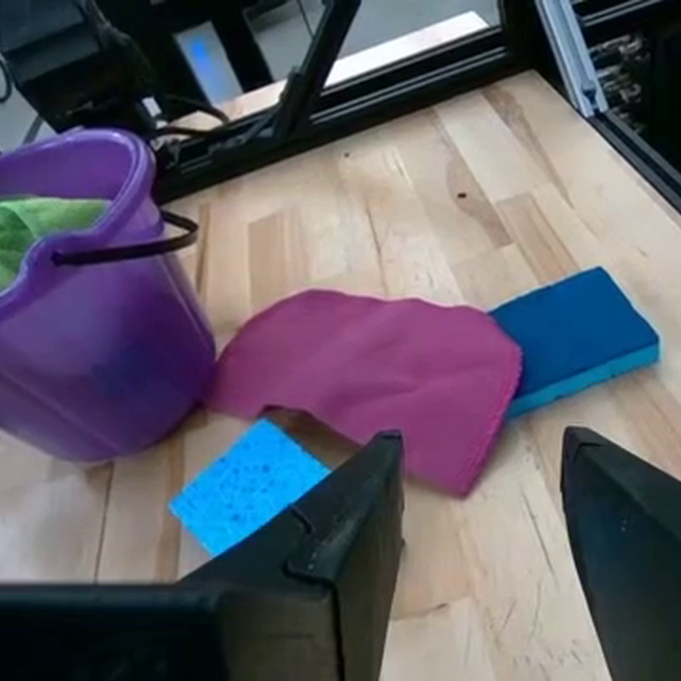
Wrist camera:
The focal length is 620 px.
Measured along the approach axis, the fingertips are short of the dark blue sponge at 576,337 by 195 millimeters.
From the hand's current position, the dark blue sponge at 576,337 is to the right.
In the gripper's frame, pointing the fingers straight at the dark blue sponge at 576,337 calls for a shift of 63 millimeters to the right and 46 millimeters down.
